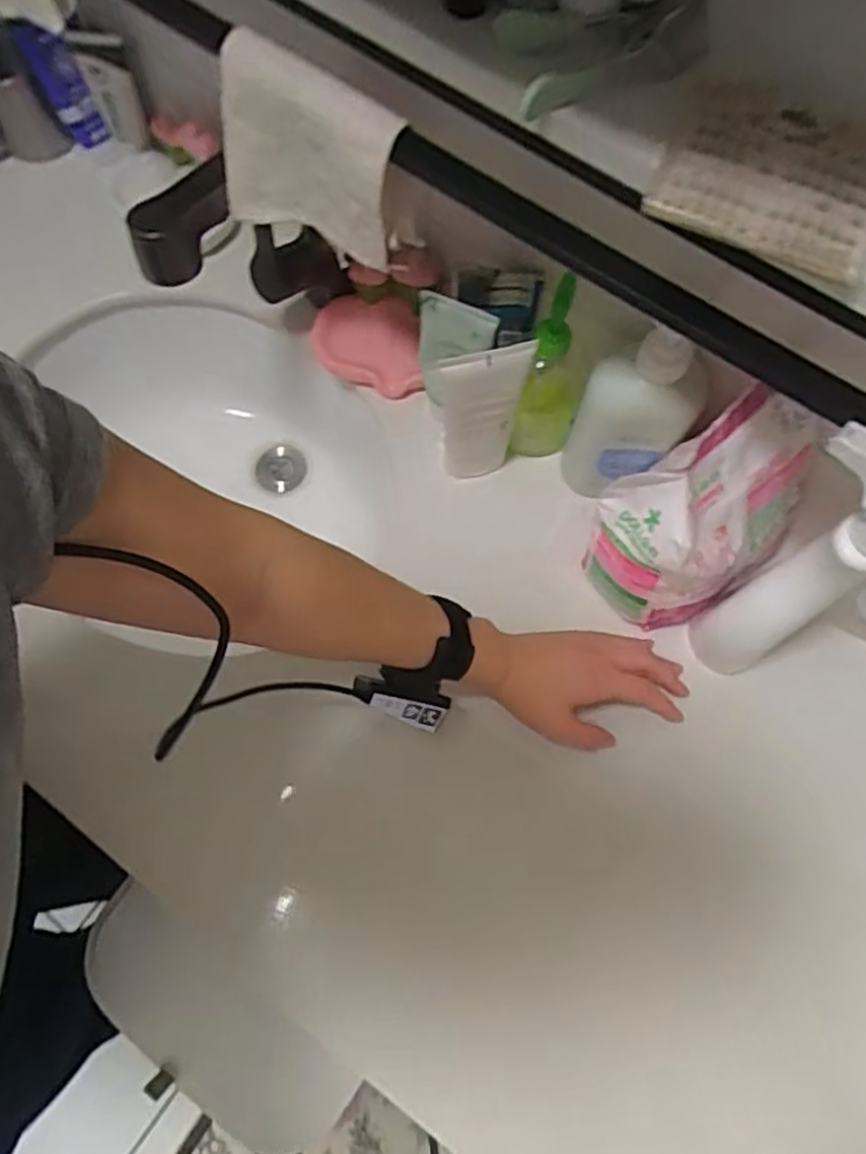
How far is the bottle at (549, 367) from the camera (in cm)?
60.8
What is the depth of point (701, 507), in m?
0.496
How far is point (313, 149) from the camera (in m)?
0.451
